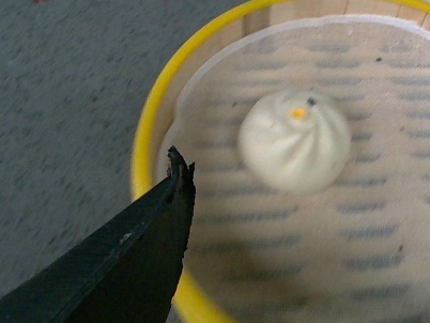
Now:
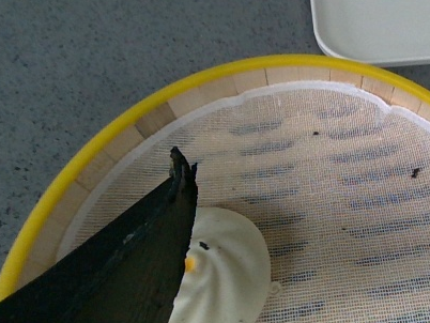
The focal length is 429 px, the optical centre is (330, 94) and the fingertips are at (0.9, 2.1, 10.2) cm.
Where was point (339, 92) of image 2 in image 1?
[401, 29]
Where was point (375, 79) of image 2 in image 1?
out of view
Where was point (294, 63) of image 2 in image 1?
out of view
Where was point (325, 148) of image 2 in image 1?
[386, 71]
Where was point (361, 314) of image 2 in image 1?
[417, 190]
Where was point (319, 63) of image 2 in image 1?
out of view
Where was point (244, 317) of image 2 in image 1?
[336, 163]
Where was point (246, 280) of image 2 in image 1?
[338, 138]
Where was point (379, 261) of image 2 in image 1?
out of view
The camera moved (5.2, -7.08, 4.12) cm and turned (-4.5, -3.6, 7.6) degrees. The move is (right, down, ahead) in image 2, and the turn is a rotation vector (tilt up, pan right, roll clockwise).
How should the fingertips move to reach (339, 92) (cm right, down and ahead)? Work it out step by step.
Same point in image 1: (401, 29)
Lens distortion: small
Corrected for the turn = (401, 29) rotated by (4.5, 3.6, -7.6) degrees = (419, -18)
Shift in y = -18 - 92 = -110 px
Pixels from centre = -18 - 94 = -112 px
Depth = (focal length * move down - pixels from centre * move ahead) / shift = (429 * (-7.08) - (-112) * 4.12) / (-110) = (-3037.32 - (-461.44)) / (-110) = -2575.88 / (-110) = 23.4 cm
Right of the camera = (x - centre x) * depth / focal length = (339 - 330) * 23.4 / 429 = 0.5 cm
Down from the camera = (y - centre y) * depth / focal length = (92 - 94) * 23.4 / 429 = -0.1 cm
From the fingertips = (right, down, depth) - fingertips = (0.5, -0.1, 23.4) - (0.9, 2.1, 10.2) = (-0.4, -2.2, 13.2) cm
Would closing now pinch that exact spot? no
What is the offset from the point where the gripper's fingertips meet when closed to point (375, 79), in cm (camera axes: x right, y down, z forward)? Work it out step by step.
Same point in image 1: out of view, so can't triangulate
Depth by eye ~ 21.5 cm
Right of the camera = (x - centre x) * depth / focal length = (375 - 330) * 21.5 / 429 = 2.3 cm
Down from the camera = (y - centre y) * depth / focal length = (79 - 94) * 21.5 / 429 = -0.8 cm
From the fingertips = (right, down, depth) - fingertips = (2.3, -0.8, 21.5) - (0.9, 2.1, 10.2) = (1.4, -2.9, 11.3) cm
Would closing now pinch that exact spot? no
